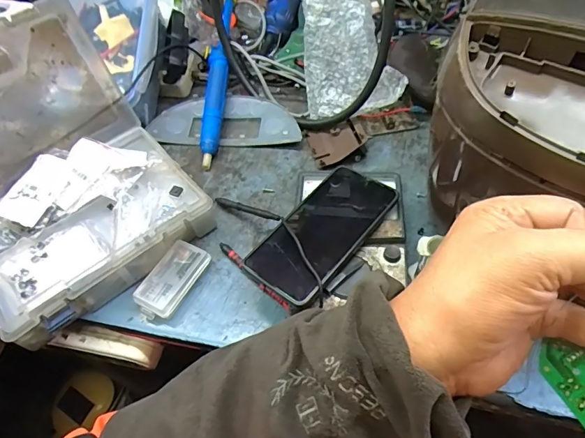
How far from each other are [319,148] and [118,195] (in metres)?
0.255

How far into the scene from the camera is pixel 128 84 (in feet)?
1.776

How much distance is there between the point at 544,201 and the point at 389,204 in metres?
0.198

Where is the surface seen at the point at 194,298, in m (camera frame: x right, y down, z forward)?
(-0.104, 0.084, 0.446)

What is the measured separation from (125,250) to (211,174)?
172 millimetres

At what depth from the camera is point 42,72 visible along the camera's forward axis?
470 mm

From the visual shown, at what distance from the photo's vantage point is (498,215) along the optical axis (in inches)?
8.93

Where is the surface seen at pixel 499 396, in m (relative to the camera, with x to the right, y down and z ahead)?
(0.179, 0.154, 0.365)

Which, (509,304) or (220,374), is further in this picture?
(220,374)

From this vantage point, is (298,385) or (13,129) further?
(13,129)

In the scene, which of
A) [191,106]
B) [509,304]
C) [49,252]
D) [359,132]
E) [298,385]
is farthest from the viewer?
[191,106]

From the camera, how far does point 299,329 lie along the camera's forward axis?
0.234 meters

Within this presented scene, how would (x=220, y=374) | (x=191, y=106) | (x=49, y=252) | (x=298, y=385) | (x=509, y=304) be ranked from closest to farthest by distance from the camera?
(x=509, y=304), (x=298, y=385), (x=220, y=374), (x=49, y=252), (x=191, y=106)

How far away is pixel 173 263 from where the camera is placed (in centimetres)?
44.7

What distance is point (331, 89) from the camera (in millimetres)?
563

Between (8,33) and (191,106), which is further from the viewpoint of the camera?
(191,106)

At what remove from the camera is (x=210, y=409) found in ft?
0.800

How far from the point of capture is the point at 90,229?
449mm

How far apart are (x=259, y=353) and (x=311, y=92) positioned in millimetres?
416

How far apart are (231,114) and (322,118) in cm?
13.2

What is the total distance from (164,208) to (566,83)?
0.372 metres

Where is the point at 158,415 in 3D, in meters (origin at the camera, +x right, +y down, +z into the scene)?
(-0.083, 0.122, 0.262)

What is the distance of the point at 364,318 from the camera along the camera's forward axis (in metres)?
0.215
